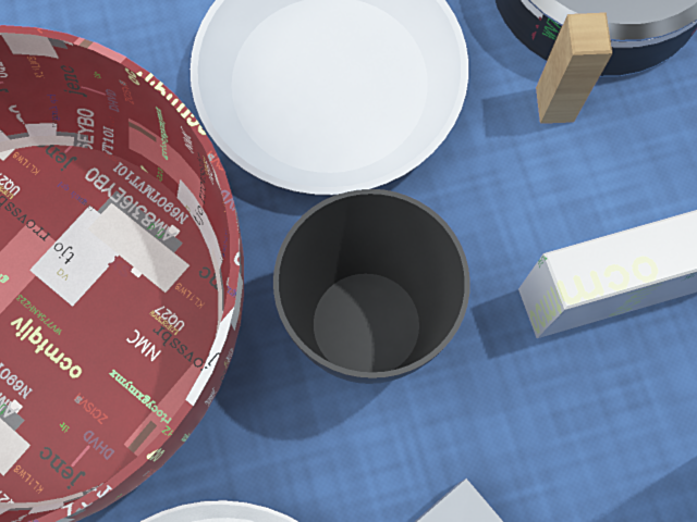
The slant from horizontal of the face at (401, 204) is 86°.
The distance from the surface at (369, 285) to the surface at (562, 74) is 10.0 cm.
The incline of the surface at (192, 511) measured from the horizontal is 72°.
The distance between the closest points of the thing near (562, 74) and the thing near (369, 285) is 7.5 cm.
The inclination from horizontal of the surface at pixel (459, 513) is 0°.
